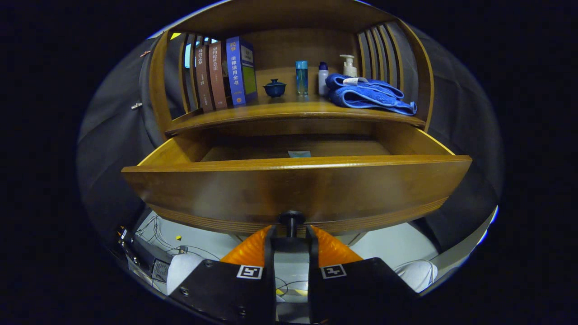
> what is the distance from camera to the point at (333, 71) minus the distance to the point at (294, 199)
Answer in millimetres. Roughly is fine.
324 mm behind.
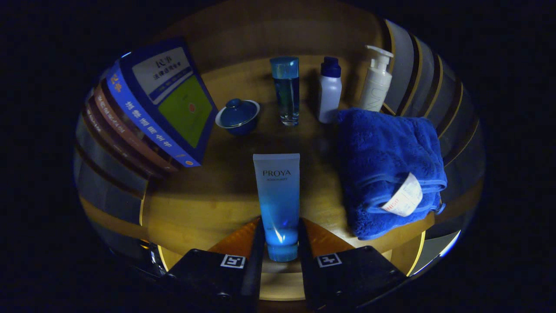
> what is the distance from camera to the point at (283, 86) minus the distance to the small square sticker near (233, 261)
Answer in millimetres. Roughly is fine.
127 mm behind.
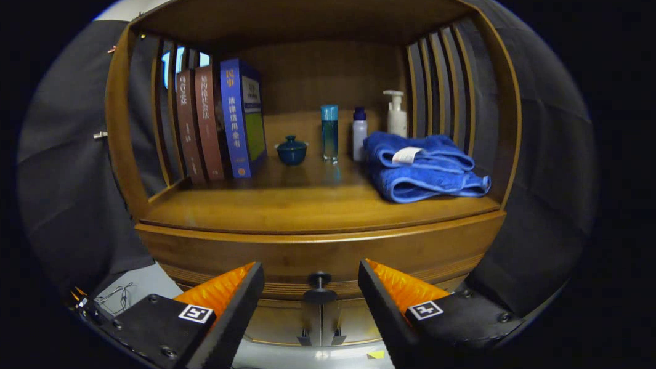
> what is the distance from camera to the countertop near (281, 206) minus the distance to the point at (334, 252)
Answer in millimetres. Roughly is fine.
60 mm behind.
